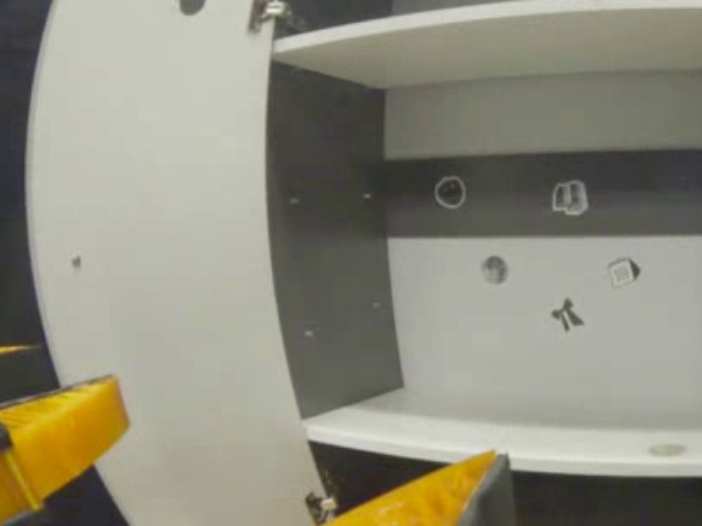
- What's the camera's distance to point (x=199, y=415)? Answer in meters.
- 0.478 m
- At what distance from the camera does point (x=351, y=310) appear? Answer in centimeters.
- 74.4 cm
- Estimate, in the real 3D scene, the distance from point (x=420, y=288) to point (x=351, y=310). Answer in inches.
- 5.8 in
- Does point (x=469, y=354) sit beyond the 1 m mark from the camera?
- no
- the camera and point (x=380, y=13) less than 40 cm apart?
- no
